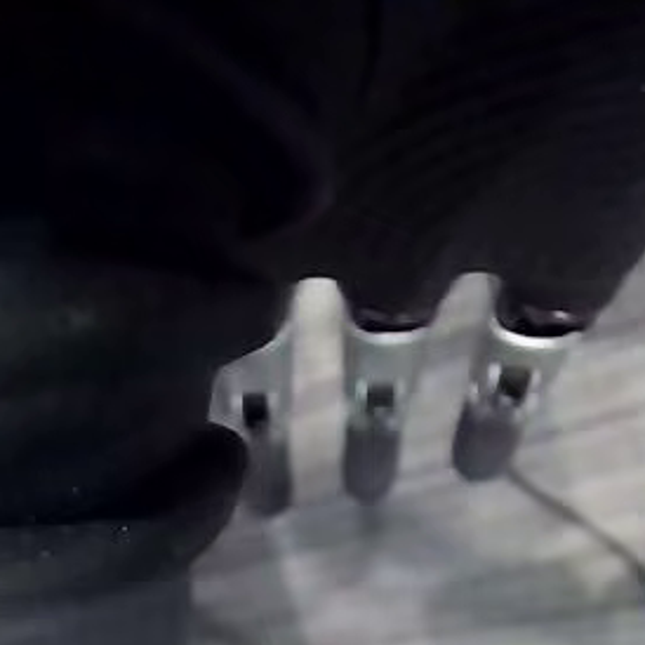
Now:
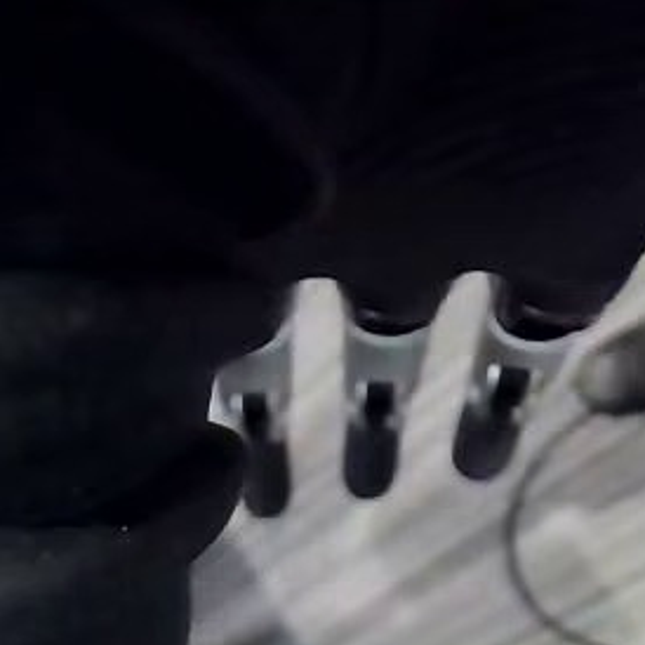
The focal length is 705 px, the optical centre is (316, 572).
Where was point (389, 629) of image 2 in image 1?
[331, 423]
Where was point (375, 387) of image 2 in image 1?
on the gripper
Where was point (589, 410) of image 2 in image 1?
hidden
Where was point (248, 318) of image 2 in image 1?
on the gripper
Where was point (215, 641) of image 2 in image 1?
hidden
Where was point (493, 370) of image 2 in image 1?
on the gripper
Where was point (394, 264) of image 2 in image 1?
on the gripper
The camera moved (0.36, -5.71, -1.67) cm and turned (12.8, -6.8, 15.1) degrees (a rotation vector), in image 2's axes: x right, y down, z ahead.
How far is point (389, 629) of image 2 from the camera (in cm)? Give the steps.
In image 1: (331, 423)
Lens distortion: small
Corrected for the turn = (331, 423) rotated by (-12.8, 6.8, -15.1) degrees = (395, 571)
Disparity in y = 571 - 629 = -58 px
Pixels from centre = 571 - 572 = -1 px
Depth = (focal length × move down - pixels from centre × move ahead) / disparity = (705 × (-5.71) - (-1) × (-1.67)) / (-58) = (-4025.55 - 1.67) / (-58) = -4027.22 / (-58) = 69.4 cm
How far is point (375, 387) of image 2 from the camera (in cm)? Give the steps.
In image 1: it moves with the camera, so can't triangulate
Estimated depth ≈ 14.3 cm
